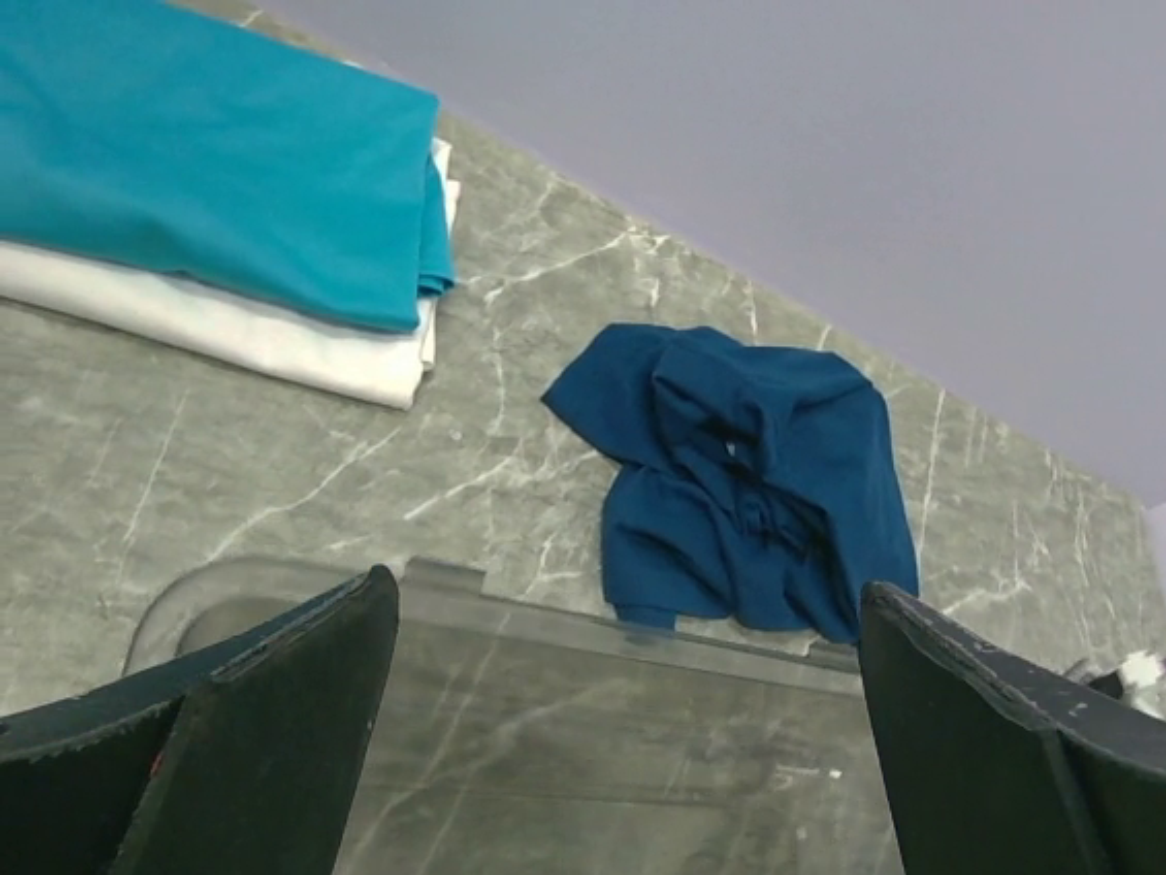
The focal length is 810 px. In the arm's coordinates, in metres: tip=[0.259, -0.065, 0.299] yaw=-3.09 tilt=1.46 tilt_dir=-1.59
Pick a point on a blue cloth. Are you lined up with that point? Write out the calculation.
Blue cloth: at (754, 504)
Where the gripper would land if lowered straight down: (299, 826)
Error right in the picture ~ 0.217 m
Error up in the picture ~ 0.208 m
Picture right, in the arm's axes = (cos(yaw), sin(yaw)) = (cos(-3.09), sin(-3.09)) = (-0.999, -0.052)
Picture up, in the arm's axes = (-sin(yaw), cos(yaw)) = (0.052, -0.999)
Move = error right * picture right + error up * picture up = 0.217 * (-0.999, -0.052) + 0.208 * (0.052, -0.999) = (-0.206, -0.219) m
Target = tip + move = (0.259, -0.065) + (-0.206, -0.219) = (0.053, -0.284) m
Length of the move = sqrt((-0.206)**2 + (-0.219)**2) = 0.301 m
Lined up (within 0.02 m)? 0.301 >= 0.02, so no
